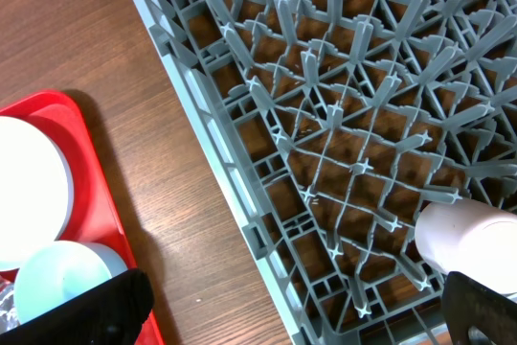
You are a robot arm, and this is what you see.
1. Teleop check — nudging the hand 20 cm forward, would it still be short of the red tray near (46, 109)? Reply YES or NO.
YES.
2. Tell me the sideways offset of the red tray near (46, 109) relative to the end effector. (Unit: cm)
left 31.1
